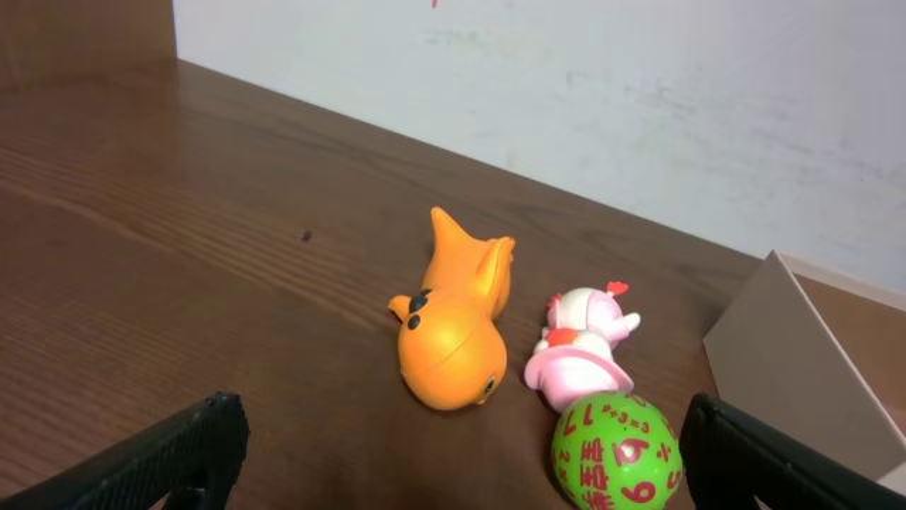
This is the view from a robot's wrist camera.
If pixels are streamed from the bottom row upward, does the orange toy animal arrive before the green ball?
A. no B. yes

A.

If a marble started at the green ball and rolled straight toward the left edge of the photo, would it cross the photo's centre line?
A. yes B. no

A.

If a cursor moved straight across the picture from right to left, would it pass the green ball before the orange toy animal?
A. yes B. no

A.

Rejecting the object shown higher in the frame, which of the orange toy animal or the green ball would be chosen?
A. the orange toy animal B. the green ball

B.

